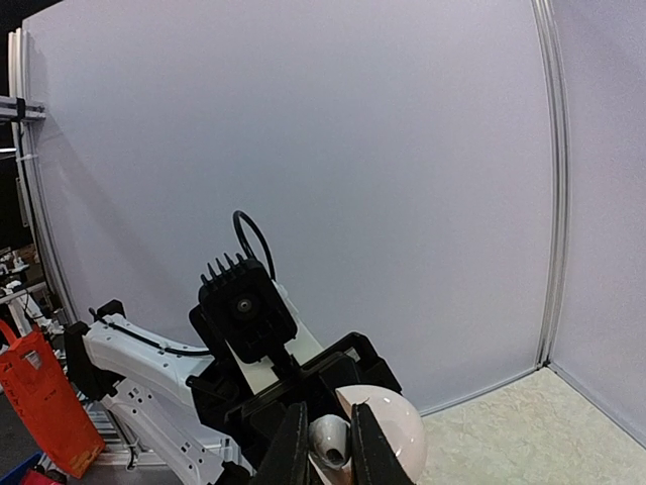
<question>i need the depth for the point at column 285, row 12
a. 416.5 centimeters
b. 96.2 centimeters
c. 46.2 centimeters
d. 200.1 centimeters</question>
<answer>c</answer>
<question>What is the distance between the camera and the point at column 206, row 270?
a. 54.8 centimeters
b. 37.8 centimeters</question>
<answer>a</answer>
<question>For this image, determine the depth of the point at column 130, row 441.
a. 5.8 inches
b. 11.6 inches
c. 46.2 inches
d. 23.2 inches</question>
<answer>d</answer>
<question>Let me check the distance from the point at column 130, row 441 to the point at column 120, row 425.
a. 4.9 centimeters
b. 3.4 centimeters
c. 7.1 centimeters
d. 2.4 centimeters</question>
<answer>a</answer>
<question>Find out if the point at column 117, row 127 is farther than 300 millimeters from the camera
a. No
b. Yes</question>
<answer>b</answer>
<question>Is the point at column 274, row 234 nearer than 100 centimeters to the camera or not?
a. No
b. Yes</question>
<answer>b</answer>
